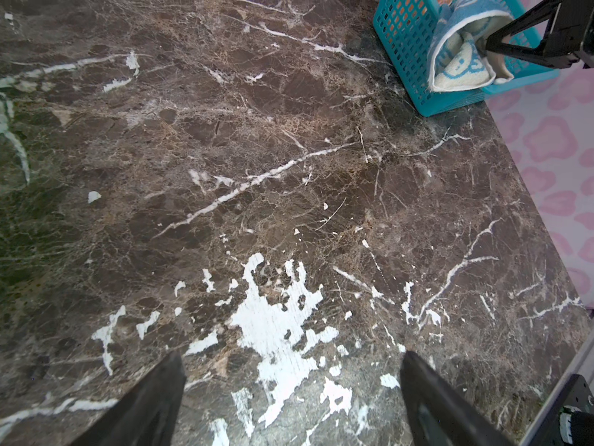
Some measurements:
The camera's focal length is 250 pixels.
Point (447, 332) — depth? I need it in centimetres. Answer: 33.8 cm
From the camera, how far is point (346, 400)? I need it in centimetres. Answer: 25.4 cm
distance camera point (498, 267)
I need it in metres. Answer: 0.426 m
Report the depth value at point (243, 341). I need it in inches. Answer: 8.9 in
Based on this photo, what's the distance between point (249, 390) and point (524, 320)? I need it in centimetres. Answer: 45.6 cm
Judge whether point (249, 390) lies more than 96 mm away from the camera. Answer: Yes
